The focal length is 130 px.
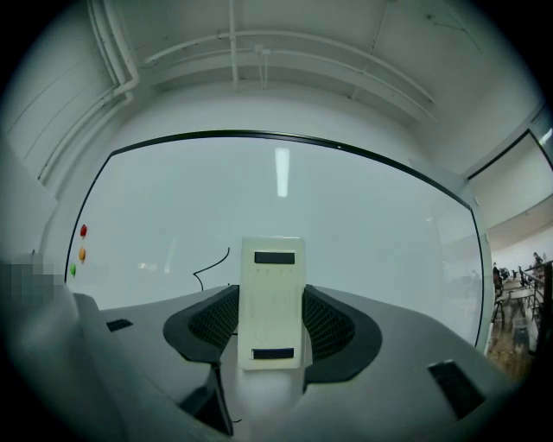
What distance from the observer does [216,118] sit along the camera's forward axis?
723 millimetres

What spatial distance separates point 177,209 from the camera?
13.8cm

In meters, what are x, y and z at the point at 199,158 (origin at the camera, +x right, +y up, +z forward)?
(-0.113, 0.093, 0.167)

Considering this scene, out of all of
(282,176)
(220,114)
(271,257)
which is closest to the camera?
(271,257)

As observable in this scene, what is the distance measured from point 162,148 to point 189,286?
0.828ft

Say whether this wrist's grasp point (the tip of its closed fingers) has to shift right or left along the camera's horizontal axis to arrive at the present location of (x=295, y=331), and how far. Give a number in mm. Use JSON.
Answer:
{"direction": "right", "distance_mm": 22}

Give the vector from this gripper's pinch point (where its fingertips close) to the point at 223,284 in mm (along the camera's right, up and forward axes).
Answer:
(-42, -8, 4)

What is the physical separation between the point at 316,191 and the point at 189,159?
0.625 ft

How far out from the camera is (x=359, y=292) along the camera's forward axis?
10.7 cm

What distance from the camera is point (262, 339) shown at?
0.246 feet

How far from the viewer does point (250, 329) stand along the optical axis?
0.078 m

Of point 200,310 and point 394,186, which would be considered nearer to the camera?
point 200,310

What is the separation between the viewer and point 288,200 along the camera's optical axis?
142mm

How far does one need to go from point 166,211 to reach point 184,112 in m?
1.278

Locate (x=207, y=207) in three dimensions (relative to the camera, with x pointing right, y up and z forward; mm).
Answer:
(-77, 15, 138)

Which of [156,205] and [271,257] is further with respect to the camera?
[156,205]

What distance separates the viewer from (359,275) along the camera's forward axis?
113mm

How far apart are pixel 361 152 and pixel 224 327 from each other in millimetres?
272

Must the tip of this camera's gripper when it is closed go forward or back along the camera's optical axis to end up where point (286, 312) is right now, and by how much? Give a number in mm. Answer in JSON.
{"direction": "back", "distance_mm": 23}

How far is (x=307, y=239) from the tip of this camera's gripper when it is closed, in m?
0.055

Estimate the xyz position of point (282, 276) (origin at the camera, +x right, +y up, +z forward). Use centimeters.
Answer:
(0.5, -4.3, 9.5)

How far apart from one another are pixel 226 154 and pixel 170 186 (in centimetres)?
9.2

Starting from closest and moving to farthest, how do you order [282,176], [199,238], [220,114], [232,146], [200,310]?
[200,310]
[199,238]
[282,176]
[232,146]
[220,114]

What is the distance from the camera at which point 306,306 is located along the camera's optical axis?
0.269 feet

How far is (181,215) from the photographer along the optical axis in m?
0.135

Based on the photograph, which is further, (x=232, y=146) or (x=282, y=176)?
(x=232, y=146)

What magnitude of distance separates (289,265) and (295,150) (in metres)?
0.153
